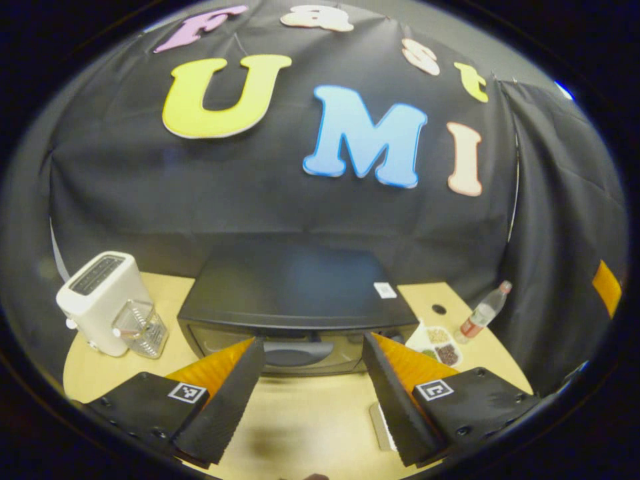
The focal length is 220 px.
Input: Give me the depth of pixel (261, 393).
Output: 25.7 centimetres.
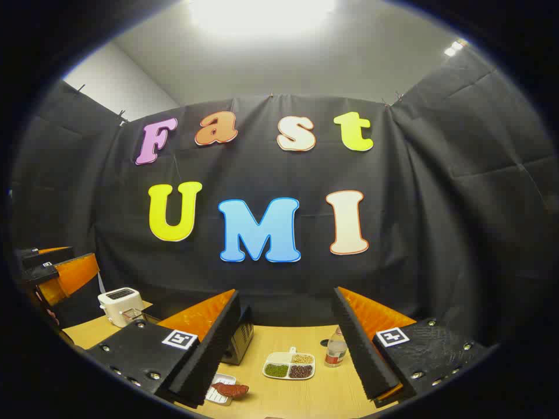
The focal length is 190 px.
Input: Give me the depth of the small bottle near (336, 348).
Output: 34.6 centimetres.
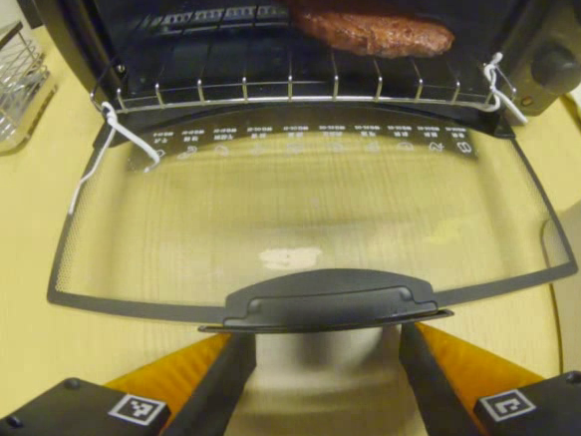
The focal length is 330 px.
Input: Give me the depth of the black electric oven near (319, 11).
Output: 14.2 centimetres.
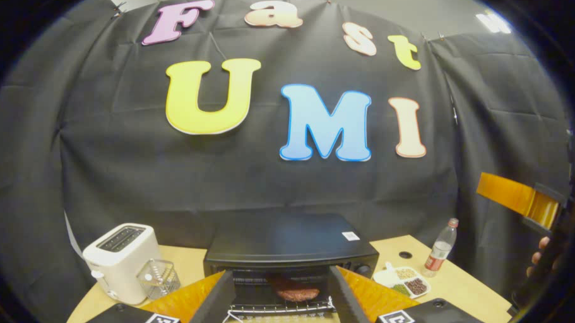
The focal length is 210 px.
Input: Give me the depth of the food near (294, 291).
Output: 33.8 centimetres.
